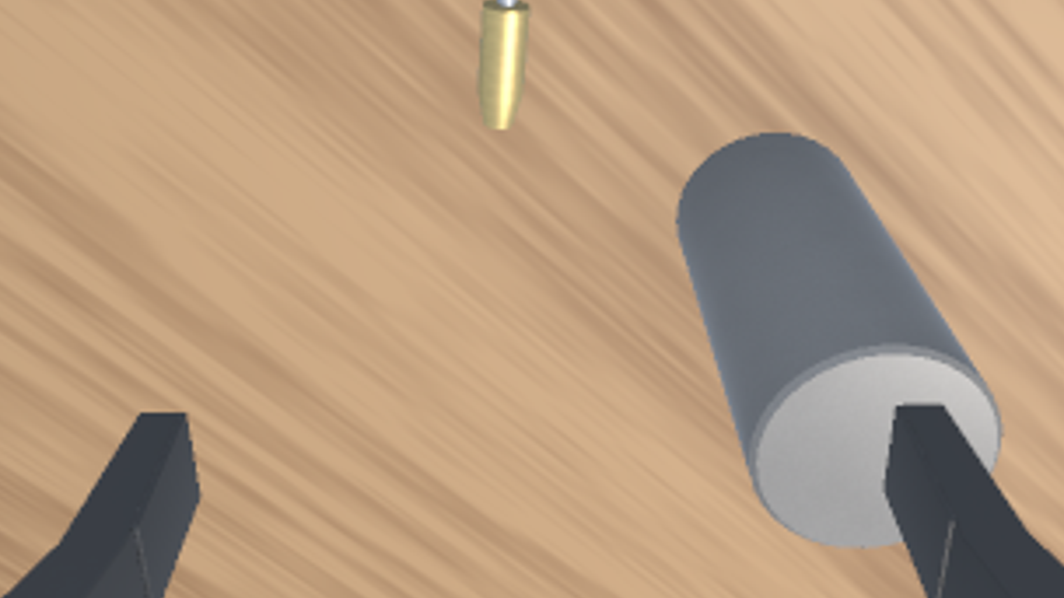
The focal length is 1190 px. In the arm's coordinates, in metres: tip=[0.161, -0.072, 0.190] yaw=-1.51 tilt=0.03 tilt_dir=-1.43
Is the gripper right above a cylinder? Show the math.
Cylinder: at (817, 333)
Spot straight below the gripper: (520, 124)
Offset right in the picture: about 0.043 m
Offset up in the picture: about -0.005 m
Picture right, in the arm's axes = (cos(yaw), sin(yaw)) = (cos(-1.51), sin(-1.51)) = (0.061, -0.998)
Picture up, in the arm's axes = (-sin(yaw), cos(yaw)) = (0.998, 0.061)
Move = offset right * picture right + offset up * picture up = 0.043 * (0.061, -0.998) + (-0.005) * (0.998, 0.061) = (-0.002, -0.043) m
New position = tip + move = (0.161, -0.072) + (-0.002, -0.043) = (0.159, -0.115) m
Length of the move = sqrt((-0.002)^2 + (-0.043)^2) = 0.043 m
Lined up (within 0.02 m)? 0.043 >= 0.02, so no
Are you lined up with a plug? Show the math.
Plug: at (502, 43)
Spot straight below the gripper: (520, 124)
Offset right in the picture: about -0.004 m
Offset up in the picture: about 0.021 m
Picture right, in the arm's axes = (cos(yaw), sin(yaw)) = (cos(-1.51), sin(-1.51)) = (0.061, -0.998)
Picture up, in the arm's axes = (-sin(yaw), cos(yaw)) = (0.998, 0.061)
Move = offset right * picture right + offset up * picture up = -0.004 * (0.061, -0.998) + 0.021 * (0.998, 0.061) = (0.021, 0.005) m
New position = tip + move = (0.161, -0.072) + (0.021, 0.005) = (0.182, -0.067) m
Length of the move = sqrt(0.021^2 + 0.005^2) = 0.022 m
Lined up (within 0.02 m)? 0.022 >= 0.02, so no
